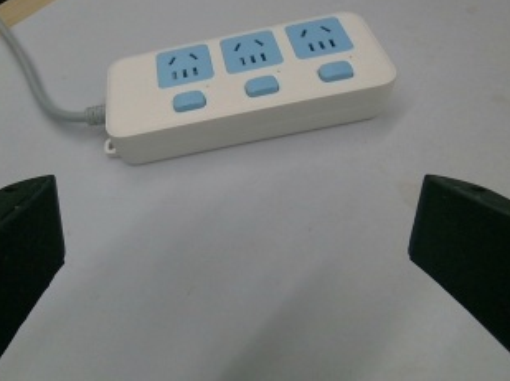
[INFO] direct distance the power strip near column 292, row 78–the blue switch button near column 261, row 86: 20 mm.
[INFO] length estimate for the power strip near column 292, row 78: 165 mm.
